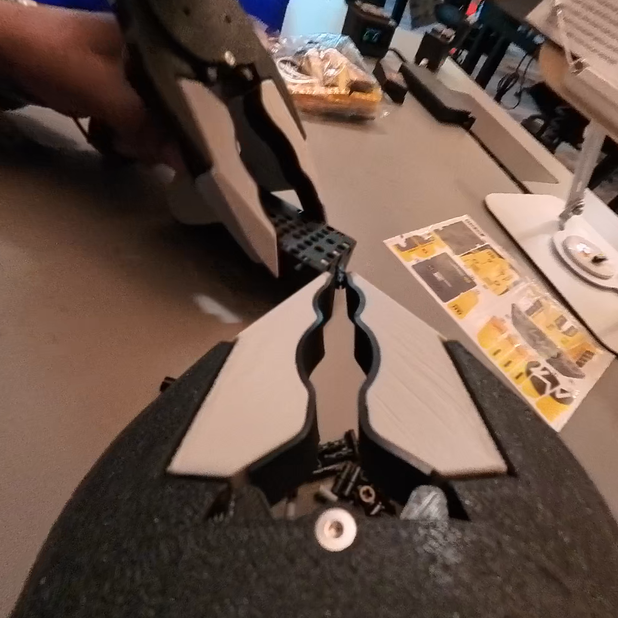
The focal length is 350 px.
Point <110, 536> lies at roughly 2.3 in from the camera.
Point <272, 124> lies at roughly 8.5 in from the camera.
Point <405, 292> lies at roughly 10.3 in from the camera.
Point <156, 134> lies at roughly 8.0 in from the camera.
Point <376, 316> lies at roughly 4.2 in from the camera.
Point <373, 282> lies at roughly 10.2 in from the camera.
